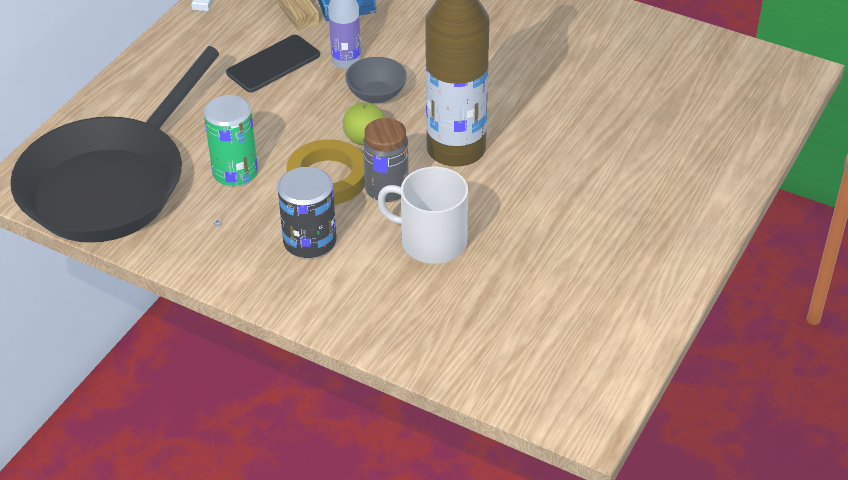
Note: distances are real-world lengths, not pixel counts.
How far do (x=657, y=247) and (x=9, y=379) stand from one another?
1357mm

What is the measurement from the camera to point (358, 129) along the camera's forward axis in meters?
2.221

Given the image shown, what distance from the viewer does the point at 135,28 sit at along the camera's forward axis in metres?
2.835

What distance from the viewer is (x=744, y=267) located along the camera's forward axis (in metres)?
3.311

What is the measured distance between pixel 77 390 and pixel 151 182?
3.315ft

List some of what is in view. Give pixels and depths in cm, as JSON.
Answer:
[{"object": "can", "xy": [307, 212], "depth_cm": 203.0}, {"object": "pan", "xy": [104, 170], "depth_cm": 222.1}]

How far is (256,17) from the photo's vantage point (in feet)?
8.146

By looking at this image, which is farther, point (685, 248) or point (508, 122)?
point (508, 122)

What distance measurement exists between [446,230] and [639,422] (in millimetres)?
370

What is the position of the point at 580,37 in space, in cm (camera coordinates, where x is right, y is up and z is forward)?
(25.0, 32.3, 243.9)

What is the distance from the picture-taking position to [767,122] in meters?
2.290

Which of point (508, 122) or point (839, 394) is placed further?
point (839, 394)

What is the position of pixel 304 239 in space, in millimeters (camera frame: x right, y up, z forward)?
(-161, 1, 2066)

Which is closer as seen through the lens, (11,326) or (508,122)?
(508,122)

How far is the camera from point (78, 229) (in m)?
2.135

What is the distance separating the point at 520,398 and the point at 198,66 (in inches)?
29.34

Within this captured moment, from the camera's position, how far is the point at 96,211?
2160 mm

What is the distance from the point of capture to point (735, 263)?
2.111m
